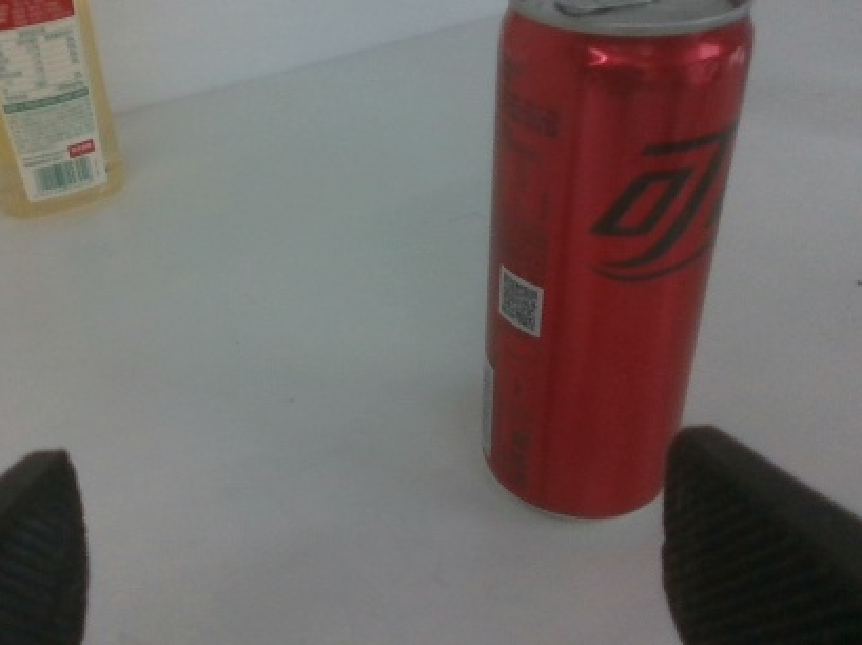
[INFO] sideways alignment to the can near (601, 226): 54 mm right.
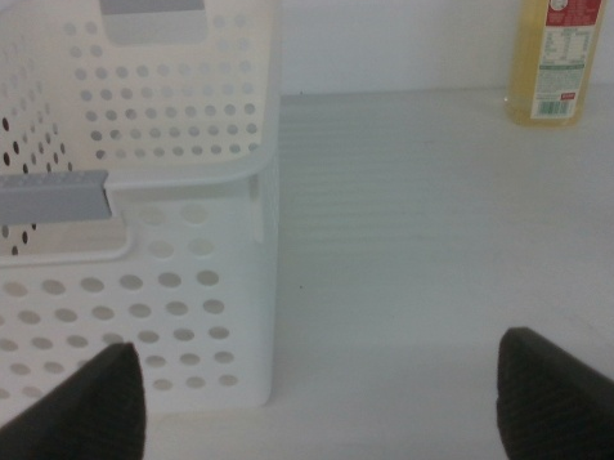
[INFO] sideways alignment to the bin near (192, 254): 48 mm left.
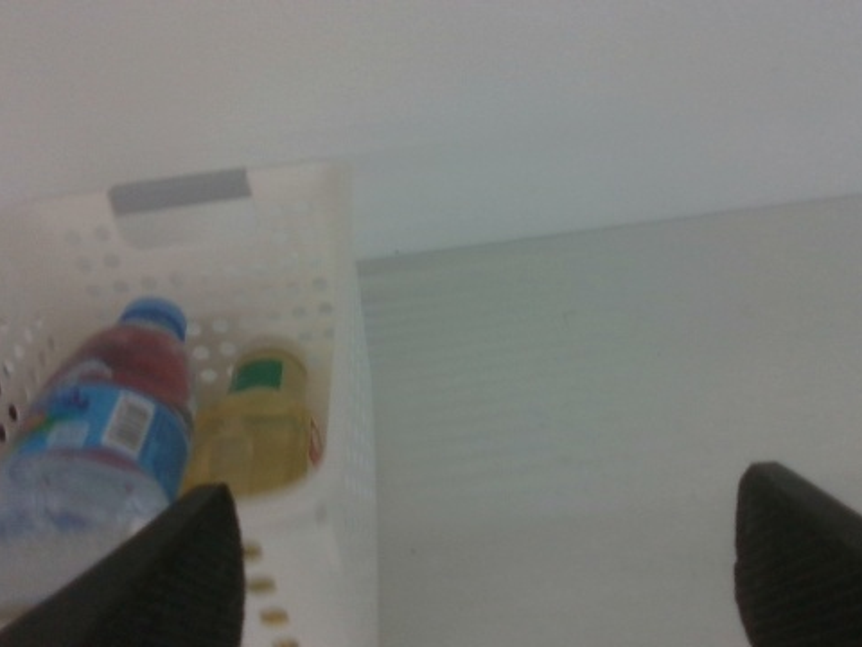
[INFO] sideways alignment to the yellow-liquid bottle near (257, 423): 105 mm left.
